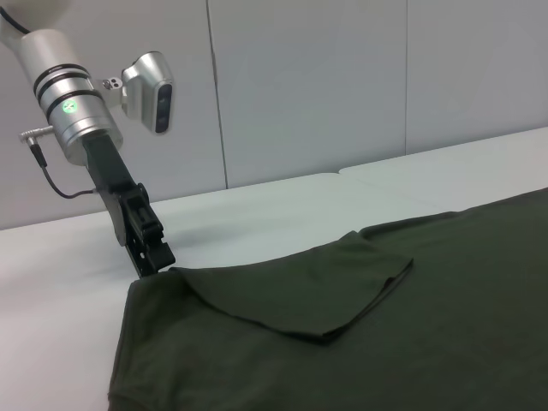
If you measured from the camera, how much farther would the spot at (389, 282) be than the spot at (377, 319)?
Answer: 2.6 inches.
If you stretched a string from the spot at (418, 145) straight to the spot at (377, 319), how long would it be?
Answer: 27.4 inches.
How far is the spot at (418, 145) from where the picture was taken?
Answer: 42.0 inches.
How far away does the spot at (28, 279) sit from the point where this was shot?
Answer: 23.1 inches.
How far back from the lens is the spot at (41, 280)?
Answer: 22.9 inches.
